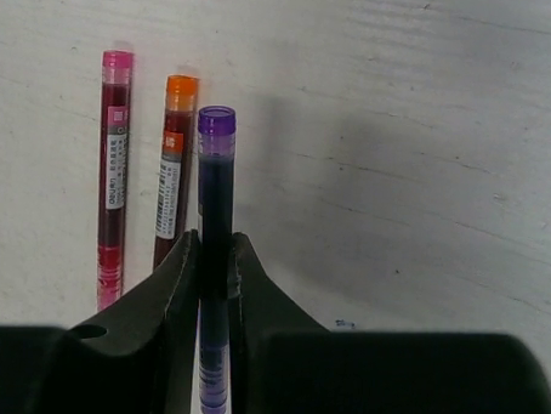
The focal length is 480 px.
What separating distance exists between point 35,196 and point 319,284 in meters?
0.132

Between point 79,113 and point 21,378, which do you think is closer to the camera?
point 21,378

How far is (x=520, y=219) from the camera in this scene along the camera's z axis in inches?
5.37

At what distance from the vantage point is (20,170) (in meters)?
0.204

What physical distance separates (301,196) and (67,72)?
0.340ft

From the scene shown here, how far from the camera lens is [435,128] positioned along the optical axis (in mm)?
137

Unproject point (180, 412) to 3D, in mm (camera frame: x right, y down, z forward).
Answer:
(-20, 43, 100)

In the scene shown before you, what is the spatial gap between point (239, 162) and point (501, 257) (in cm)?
8.5

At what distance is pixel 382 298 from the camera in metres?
0.159

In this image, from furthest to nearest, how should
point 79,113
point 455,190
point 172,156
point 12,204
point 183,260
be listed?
point 12,204
point 79,113
point 172,156
point 455,190
point 183,260

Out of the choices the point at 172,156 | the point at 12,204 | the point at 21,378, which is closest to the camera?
the point at 21,378

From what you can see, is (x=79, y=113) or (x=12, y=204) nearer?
(x=79, y=113)

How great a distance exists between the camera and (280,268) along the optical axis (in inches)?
6.68

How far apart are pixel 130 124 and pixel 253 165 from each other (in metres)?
0.051

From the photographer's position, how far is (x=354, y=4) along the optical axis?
0.438 ft

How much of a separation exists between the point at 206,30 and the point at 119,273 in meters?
0.105

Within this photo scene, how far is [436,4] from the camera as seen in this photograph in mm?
126

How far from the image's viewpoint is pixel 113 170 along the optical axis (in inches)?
6.84

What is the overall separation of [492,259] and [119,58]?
13.5 centimetres

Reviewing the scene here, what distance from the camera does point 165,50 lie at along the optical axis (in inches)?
6.26

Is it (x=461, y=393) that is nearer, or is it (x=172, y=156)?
(x=461, y=393)

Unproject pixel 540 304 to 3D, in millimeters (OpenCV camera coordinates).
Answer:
(75, 28, 142)

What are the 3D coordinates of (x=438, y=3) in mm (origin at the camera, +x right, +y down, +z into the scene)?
(43, -54, 126)
